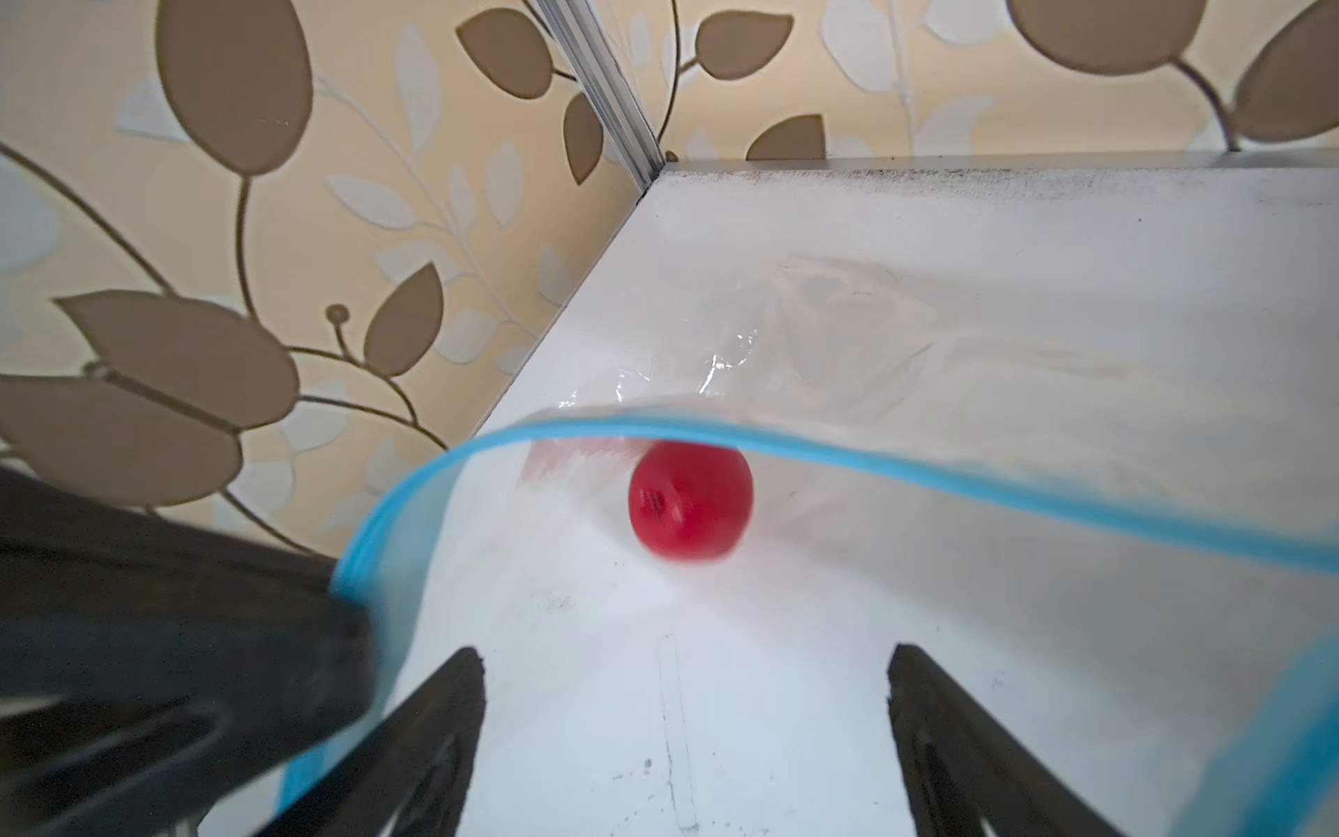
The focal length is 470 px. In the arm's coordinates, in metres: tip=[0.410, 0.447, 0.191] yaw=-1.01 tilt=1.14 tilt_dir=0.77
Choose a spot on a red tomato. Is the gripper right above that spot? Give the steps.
Red tomato: pixel (691, 499)
Spot straight below the gripper: (835, 732)
Gap right in the picture ≈ -0.033 m
Gap up in the picture ≈ 0.081 m
Picture right, in the arm's axes = (cos(yaw), sin(yaw)) = (cos(-1.01), sin(-1.01)) = (0.532, -0.847)
Picture up, in the arm's axes = (-sin(yaw), cos(yaw)) = (0.847, 0.532)
Move = gap right * picture right + gap up * picture up = -0.033 * (0.532, -0.847) + 0.081 * (0.847, 0.532) = (0.051, 0.071) m
Goal = tip + move = (0.410, 0.447) + (0.051, 0.071) = (0.461, 0.518) m
Length of the move = sqrt(0.051^2 + 0.071^2) = 0.087 m
Lined up (within 0.02 m)? 0.087 >= 0.02, so no
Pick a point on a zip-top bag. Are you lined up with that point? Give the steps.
Zip-top bag: pixel (869, 326)
Spot straight below the gripper: (835, 732)
Gap right in the picture ≈ 0.067 m
Gap up in the picture ≈ 0.221 m
Picture right, in the arm's axes = (cos(yaw), sin(yaw)) = (cos(-1.01), sin(-1.01)) = (0.532, -0.847)
Picture up, in the arm's axes = (-sin(yaw), cos(yaw)) = (0.847, 0.532)
Move = gap right * picture right + gap up * picture up = 0.067 * (0.532, -0.847) + 0.221 * (0.847, 0.532) = (0.223, 0.061) m
Goal = tip + move = (0.410, 0.447) + (0.223, 0.061) = (0.633, 0.508) m
Length of the move = sqrt(0.223^2 + 0.061^2) = 0.231 m
Lined up (within 0.02 m)? 0.231 >= 0.02, so no
